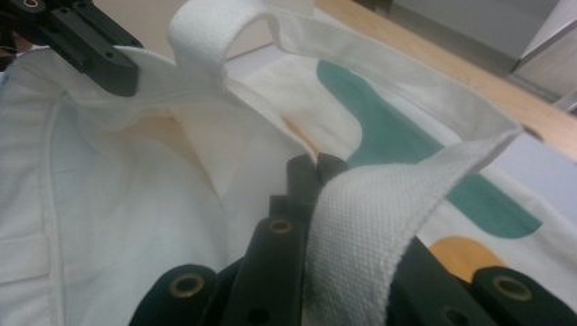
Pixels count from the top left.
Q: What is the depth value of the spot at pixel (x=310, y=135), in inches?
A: about 11.0 in
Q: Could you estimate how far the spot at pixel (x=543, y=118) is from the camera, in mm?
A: about 351 mm
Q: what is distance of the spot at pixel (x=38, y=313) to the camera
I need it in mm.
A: about 187 mm
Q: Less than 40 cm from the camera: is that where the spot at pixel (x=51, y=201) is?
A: yes
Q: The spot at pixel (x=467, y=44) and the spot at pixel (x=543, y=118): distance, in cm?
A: about 140.2 cm
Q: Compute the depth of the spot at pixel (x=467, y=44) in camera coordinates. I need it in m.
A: about 1.490 m
